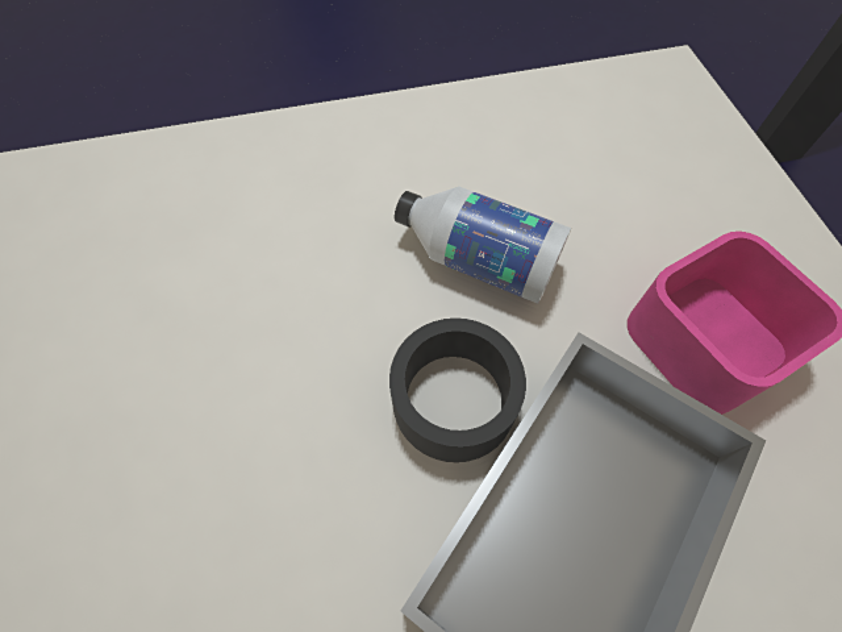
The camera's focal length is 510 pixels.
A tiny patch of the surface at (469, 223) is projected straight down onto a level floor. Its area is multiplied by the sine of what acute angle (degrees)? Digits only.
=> 66
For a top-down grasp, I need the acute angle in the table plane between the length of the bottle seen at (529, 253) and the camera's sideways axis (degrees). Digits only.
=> 27
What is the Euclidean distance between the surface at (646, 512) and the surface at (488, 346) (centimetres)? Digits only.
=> 16.1
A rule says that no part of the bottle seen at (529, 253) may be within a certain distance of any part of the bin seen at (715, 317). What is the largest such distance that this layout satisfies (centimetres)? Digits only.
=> 7.4
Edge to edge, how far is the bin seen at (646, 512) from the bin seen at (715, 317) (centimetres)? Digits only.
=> 2.3
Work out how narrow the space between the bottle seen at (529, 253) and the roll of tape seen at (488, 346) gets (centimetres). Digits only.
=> 5.0
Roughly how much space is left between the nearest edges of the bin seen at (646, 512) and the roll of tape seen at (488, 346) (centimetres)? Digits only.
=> 0.4
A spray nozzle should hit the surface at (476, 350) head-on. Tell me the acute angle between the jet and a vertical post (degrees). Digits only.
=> 90
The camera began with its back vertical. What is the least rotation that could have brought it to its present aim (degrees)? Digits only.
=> 62
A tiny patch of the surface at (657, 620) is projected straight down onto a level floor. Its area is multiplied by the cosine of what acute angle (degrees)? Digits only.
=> 90
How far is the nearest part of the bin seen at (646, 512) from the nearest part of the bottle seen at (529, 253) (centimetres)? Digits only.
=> 4.4
